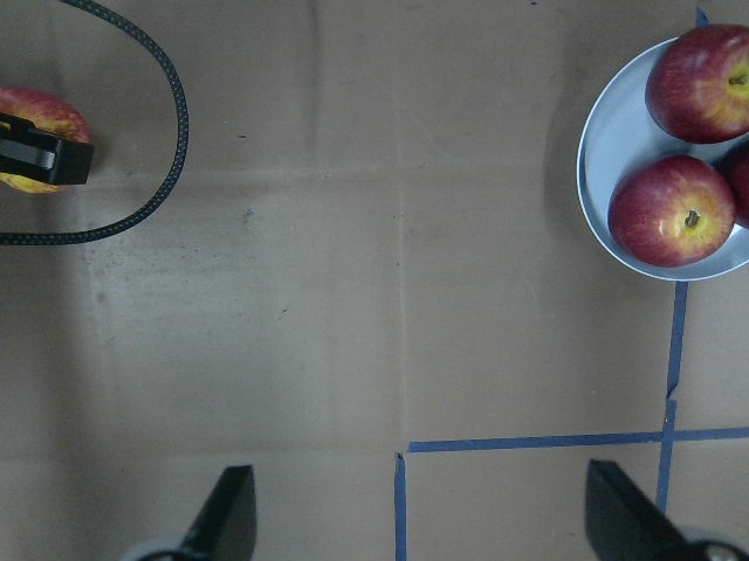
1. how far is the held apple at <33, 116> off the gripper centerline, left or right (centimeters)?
left by 24.3
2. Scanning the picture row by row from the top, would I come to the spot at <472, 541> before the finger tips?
no
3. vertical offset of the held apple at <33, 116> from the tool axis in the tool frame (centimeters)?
up by 14.7
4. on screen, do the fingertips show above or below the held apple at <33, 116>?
below
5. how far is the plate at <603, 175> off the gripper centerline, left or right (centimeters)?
right by 16.2
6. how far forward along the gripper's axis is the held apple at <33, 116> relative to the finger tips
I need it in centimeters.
21.3
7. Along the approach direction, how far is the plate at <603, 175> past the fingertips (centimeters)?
27.7
